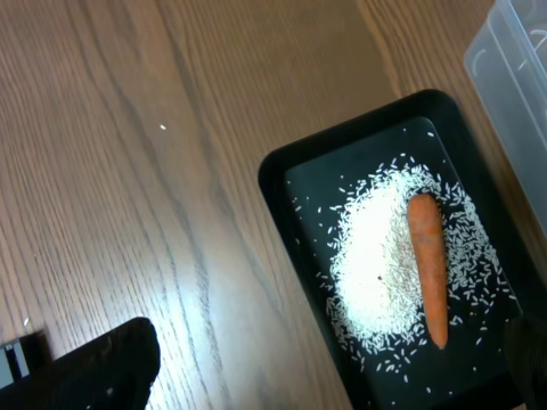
Q1. Could you tell me how long the carrot is in the real world? Roughly is fine.
A1. 0.14 m.

